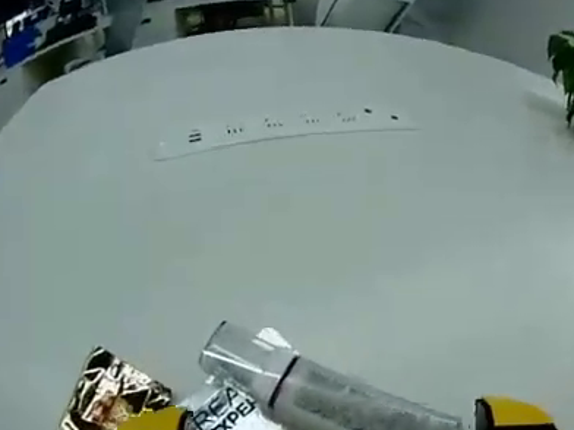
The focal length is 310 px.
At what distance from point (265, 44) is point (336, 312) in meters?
0.608

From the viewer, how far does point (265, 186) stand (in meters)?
0.254

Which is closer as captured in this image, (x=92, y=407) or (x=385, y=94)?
(x=92, y=407)

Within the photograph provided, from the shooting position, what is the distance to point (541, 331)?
0.506 ft

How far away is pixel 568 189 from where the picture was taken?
11.37 inches

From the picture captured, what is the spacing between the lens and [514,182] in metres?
0.279

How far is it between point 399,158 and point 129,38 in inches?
70.02

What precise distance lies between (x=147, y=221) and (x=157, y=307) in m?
0.079

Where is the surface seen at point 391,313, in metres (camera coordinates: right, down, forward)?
(0.063, 0.059, 0.172)

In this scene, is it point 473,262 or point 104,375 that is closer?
point 104,375

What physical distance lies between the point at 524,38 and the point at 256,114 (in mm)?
2619

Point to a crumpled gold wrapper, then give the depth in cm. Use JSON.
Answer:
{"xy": [112, 392], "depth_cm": 13.4}

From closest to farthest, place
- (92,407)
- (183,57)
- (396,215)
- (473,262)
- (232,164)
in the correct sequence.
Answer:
1. (92,407)
2. (473,262)
3. (396,215)
4. (232,164)
5. (183,57)

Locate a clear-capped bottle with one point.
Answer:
(336,404)

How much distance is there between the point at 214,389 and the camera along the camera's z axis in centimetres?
13.9

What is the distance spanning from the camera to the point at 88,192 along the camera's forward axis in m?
0.259

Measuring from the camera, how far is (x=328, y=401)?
0.107 metres

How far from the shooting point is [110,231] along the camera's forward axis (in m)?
0.222

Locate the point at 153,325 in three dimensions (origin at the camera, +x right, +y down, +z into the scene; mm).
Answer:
(-84, 63, 168)

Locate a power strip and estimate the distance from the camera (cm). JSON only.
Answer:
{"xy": [284, 133], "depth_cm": 31.4}
